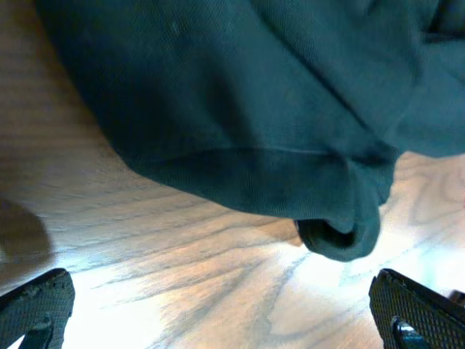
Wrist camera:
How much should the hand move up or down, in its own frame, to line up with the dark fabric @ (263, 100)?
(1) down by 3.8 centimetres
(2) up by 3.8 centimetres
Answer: 2
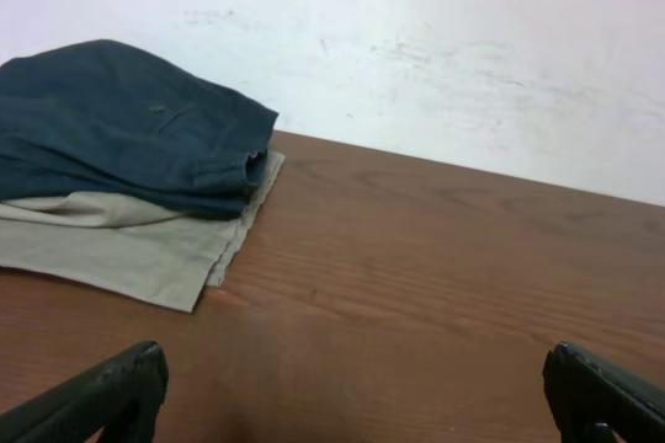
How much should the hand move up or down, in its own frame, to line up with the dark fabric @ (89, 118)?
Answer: Up by 0.5 centimetres
